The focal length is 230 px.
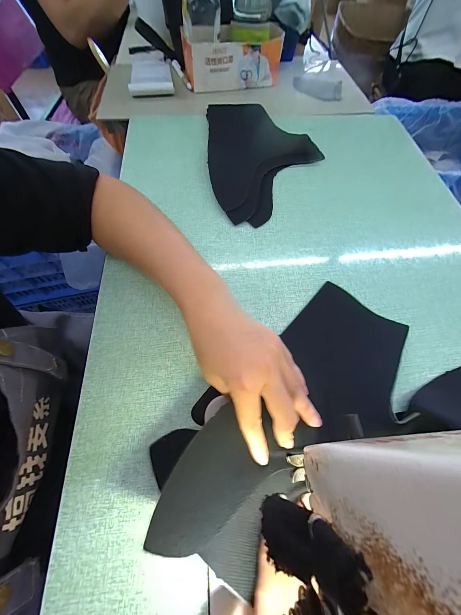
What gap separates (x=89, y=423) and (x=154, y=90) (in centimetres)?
60.6

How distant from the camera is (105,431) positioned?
21.2 centimetres

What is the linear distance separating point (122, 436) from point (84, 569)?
0.286 feet

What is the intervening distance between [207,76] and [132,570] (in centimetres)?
75.0

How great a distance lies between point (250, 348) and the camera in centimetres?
18.5

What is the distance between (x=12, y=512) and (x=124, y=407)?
0.14m

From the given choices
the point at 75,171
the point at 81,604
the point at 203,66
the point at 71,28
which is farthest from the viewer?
the point at 71,28

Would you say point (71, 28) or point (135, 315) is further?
point (71, 28)

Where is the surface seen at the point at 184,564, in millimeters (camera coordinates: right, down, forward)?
(-35, 195, 177)

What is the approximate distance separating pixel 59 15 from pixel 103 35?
0.416ft

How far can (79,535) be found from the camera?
18.1 cm

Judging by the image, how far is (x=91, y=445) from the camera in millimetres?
207

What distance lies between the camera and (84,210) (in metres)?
0.23

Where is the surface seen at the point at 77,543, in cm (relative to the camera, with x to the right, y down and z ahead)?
(-11.7, 18.1, 17.9)

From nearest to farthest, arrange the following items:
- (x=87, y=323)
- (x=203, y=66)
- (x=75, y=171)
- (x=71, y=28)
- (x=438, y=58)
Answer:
(x=75, y=171), (x=87, y=323), (x=203, y=66), (x=71, y=28), (x=438, y=58)

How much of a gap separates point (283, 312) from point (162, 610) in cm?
25.8

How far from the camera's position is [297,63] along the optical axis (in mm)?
596

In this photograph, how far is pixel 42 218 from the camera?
0.693 feet

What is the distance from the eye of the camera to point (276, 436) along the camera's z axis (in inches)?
7.72

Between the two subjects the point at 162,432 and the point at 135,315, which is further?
the point at 135,315

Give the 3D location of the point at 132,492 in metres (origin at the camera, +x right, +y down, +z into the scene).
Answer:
(-0.082, 0.153, 0.195)

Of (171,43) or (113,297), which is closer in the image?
(113,297)

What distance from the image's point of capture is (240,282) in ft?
0.94
